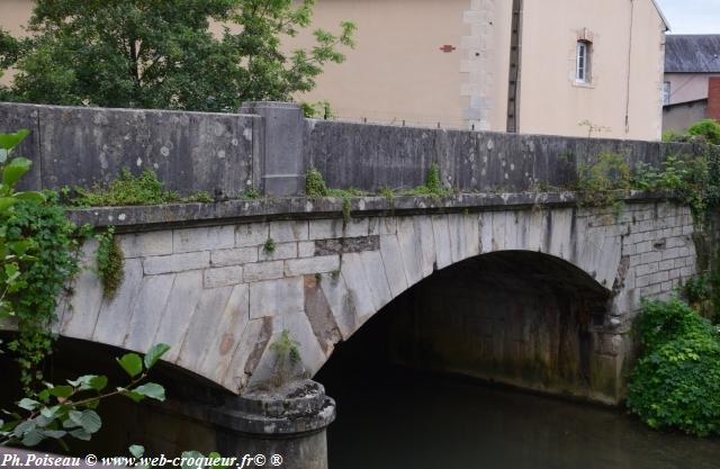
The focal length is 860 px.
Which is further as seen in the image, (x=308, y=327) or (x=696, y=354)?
(x=696, y=354)

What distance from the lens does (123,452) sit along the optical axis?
6852 millimetres

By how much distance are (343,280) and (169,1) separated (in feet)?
15.2

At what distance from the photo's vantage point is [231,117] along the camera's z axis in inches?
214

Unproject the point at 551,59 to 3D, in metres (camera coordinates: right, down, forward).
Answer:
(3.28, -3.00, 14.72)

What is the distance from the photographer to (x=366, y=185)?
6.52 metres

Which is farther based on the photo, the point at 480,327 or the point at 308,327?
the point at 480,327

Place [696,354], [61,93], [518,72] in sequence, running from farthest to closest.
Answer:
[518,72]
[696,354]
[61,93]

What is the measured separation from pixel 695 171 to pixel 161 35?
7.09 meters

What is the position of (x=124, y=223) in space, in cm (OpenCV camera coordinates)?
(-131, -6, 477)

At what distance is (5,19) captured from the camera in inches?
577

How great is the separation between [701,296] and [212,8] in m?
7.53

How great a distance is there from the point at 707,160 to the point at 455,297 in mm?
3873

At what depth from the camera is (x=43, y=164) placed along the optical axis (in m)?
4.47

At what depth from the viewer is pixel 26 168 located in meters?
2.46

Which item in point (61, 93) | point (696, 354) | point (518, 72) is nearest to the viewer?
point (61, 93)

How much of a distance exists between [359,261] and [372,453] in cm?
382

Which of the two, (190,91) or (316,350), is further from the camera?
(190,91)

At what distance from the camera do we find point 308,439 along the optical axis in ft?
19.5

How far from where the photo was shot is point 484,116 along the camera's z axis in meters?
13.0

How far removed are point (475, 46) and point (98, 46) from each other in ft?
19.6

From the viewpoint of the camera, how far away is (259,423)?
18.7 ft

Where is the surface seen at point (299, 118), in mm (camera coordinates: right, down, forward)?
(-411, -792, 5879)
